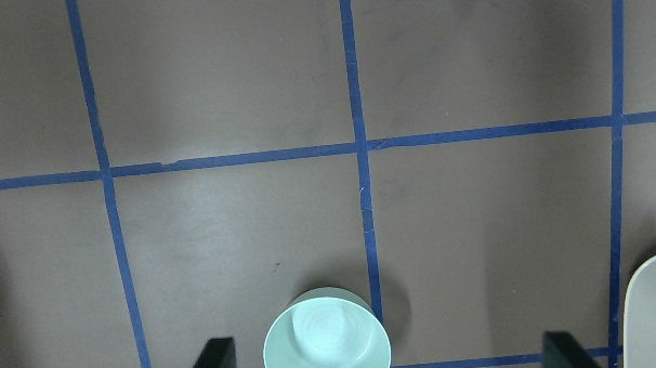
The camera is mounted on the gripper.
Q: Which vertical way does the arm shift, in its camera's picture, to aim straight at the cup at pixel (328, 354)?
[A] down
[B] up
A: A
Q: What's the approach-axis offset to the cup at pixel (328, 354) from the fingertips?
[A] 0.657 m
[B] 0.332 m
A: B
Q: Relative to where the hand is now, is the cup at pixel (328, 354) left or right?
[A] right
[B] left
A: B
